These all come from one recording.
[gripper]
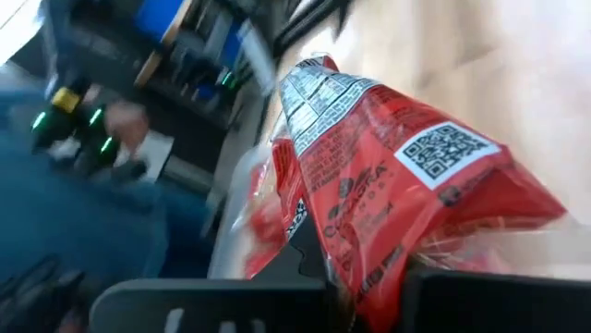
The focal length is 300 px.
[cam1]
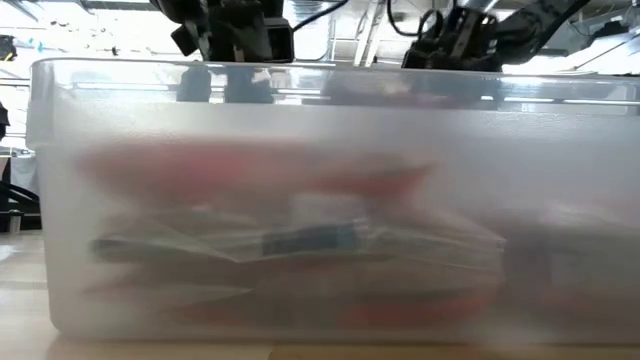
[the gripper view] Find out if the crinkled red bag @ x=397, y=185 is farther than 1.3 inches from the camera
Yes.
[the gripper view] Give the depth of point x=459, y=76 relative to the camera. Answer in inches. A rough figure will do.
About 12 inches.
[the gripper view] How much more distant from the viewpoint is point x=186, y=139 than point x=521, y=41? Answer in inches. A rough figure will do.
About 103 inches.
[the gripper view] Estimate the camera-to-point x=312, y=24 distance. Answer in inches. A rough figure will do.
About 25 inches.
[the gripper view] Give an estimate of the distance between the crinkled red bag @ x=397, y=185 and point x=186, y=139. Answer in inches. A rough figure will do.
About 120 inches.
